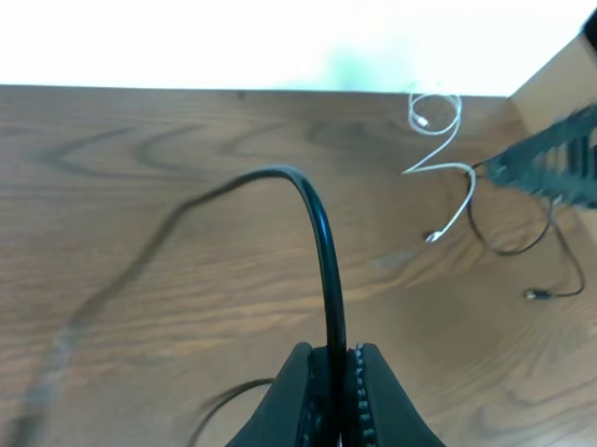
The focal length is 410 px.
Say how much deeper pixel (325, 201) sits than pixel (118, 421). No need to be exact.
Along the optical axis, pixel (325, 201) is offset behind pixel (118, 421) by 19 cm.
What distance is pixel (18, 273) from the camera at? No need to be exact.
Looking through the camera, pixel (18, 273) is about 41 cm away.
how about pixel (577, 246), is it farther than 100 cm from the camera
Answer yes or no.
no
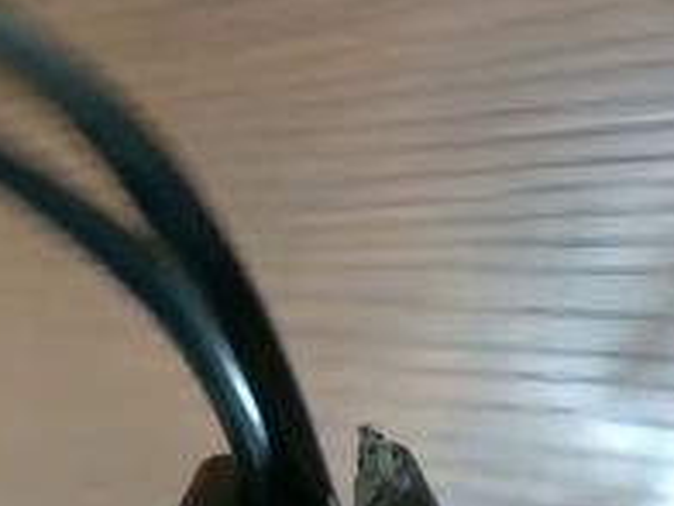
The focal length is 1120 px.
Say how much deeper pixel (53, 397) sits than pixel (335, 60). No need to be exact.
Along the optical axis, pixel (53, 397) is offset behind pixel (335, 60) by 6 cm.
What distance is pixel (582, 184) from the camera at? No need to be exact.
Looking through the camera, pixel (582, 184) is about 15 cm away.
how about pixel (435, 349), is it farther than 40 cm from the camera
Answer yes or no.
no
